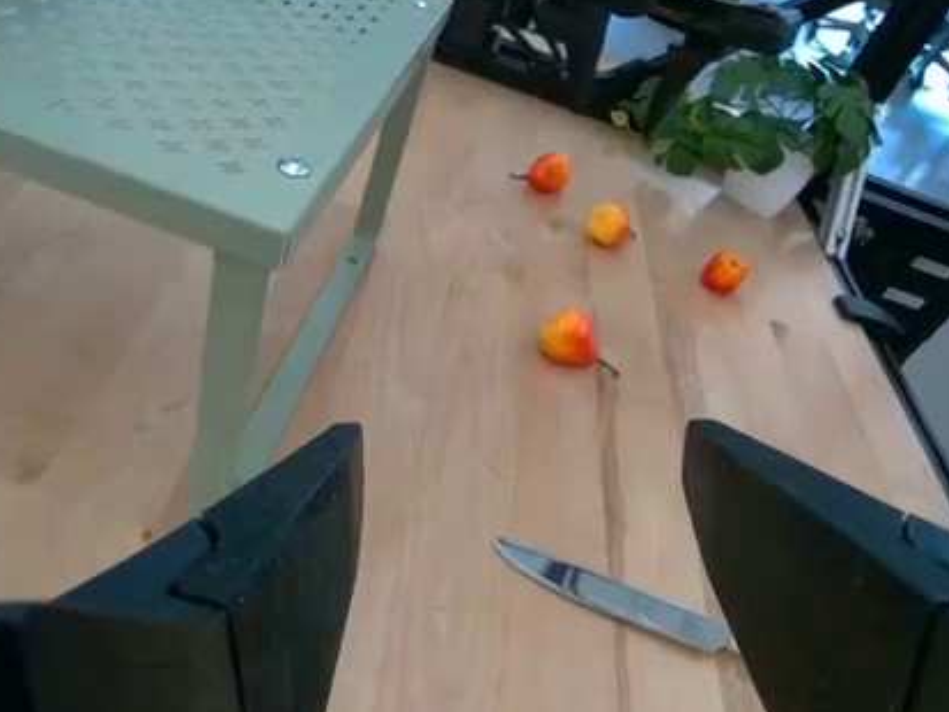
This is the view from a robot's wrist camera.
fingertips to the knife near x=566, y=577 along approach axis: 0.161 m.
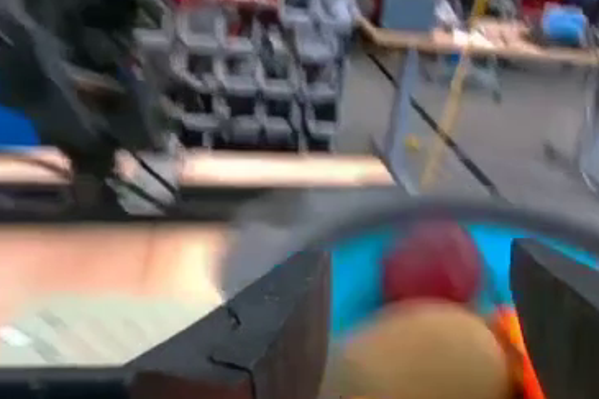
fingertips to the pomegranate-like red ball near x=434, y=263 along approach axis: 0.087 m.
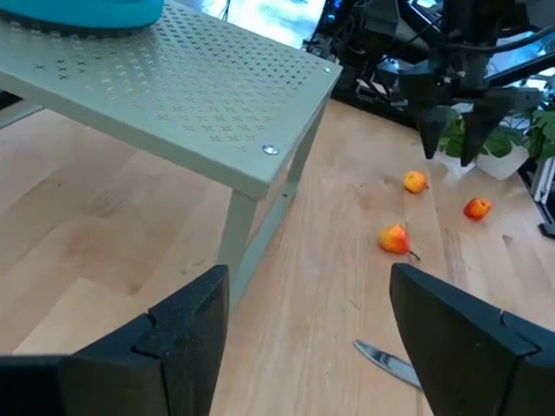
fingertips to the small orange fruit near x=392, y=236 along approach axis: 0.273 m.
